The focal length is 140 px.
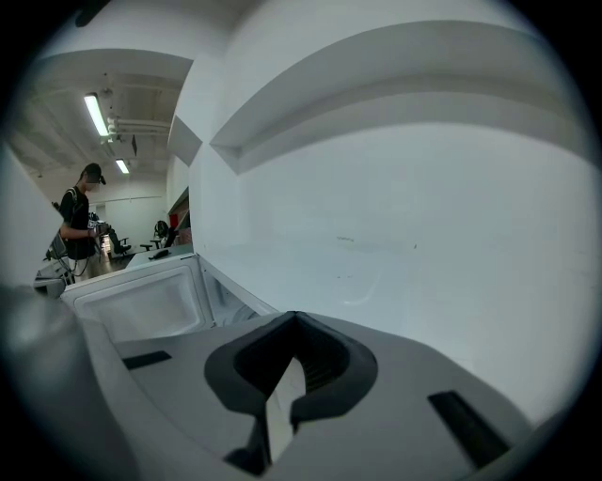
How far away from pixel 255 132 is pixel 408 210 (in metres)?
0.652

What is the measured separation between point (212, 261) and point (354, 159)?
419mm

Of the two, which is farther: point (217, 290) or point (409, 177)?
point (217, 290)

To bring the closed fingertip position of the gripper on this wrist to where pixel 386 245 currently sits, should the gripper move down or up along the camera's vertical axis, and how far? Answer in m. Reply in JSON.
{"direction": "up", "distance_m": 0.040}

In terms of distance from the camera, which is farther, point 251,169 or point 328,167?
point 251,169

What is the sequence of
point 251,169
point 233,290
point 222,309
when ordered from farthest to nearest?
point 251,169
point 222,309
point 233,290

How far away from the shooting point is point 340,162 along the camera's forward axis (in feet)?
1.149

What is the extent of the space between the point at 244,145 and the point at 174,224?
3463 millimetres

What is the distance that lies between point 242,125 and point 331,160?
40.5cm

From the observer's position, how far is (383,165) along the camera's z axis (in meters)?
0.285

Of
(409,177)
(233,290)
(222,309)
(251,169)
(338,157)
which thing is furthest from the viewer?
(251,169)

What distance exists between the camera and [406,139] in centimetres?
23.7

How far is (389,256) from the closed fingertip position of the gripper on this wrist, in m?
0.298

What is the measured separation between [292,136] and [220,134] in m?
0.341

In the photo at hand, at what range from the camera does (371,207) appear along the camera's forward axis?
32.1 cm

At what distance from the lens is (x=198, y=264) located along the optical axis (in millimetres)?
332

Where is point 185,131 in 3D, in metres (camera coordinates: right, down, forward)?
(-0.564, -0.539, 0.477)

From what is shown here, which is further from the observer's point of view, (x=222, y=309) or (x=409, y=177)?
(x=222, y=309)

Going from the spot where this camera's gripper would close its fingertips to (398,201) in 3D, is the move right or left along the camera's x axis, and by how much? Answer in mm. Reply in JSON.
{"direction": "right", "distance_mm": 228}

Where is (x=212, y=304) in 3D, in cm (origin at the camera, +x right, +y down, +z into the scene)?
(-26.7, 19.6, 36.8)

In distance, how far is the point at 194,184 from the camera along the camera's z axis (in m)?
0.659

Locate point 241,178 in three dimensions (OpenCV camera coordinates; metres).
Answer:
(-0.304, -0.320, 0.663)

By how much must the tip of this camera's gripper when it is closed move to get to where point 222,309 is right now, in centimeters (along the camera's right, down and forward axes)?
(-24.2, 16.8, 28.8)

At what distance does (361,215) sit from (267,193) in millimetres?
377

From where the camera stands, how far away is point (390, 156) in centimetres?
26.9

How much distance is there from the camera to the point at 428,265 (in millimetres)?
252

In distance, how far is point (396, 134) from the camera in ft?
0.815
